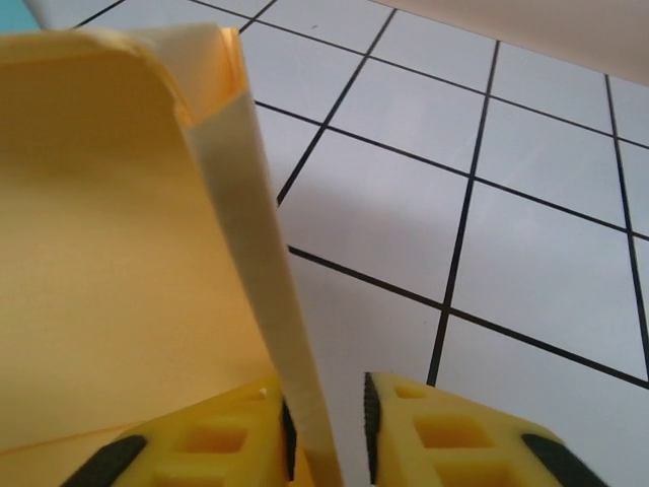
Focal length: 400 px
point (314, 108) camera depth (centimeters): 27.1
front-most of point (555, 163), point (507, 284): point (507, 284)
point (436, 162) distance from viewpoint (centimeters): 25.5
camera-to-point (404, 362) distance (centimeters): 17.4
distance from point (619, 130) to point (555, 163) (centimeters): 8.5
